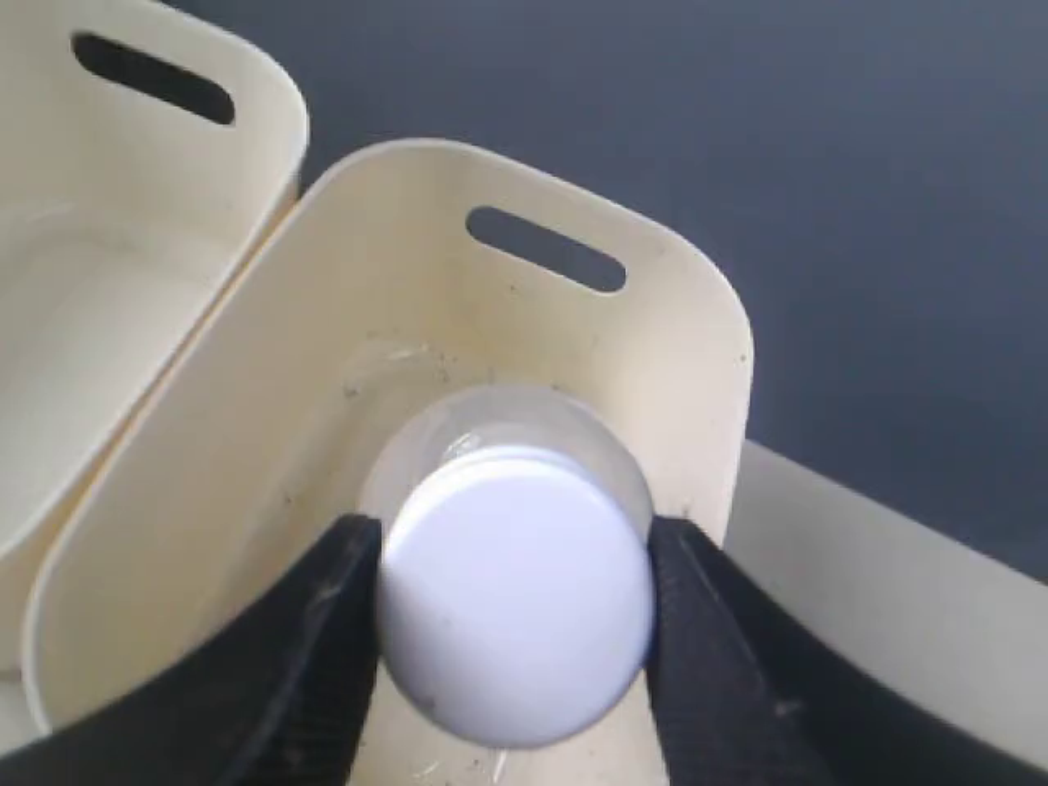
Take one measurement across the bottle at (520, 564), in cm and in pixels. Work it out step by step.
Real size ≈ 3.5 cm
Edges: (379, 585), (644, 546)
Size in the image = √((644 − 379)² + (585 − 546)²) = 268 px
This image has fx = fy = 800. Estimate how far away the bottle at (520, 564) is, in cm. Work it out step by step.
Depth = focal length × real size / size in the image = 800 × 3.5 / 268 = 10.4 cm
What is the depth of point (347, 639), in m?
0.094
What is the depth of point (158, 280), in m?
0.409
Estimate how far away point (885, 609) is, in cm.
41.8
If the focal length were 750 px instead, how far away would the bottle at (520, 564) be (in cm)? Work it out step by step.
Depth = focal length × real size / size in the image = 750 × 3.5 / 268 = 9.8 cm
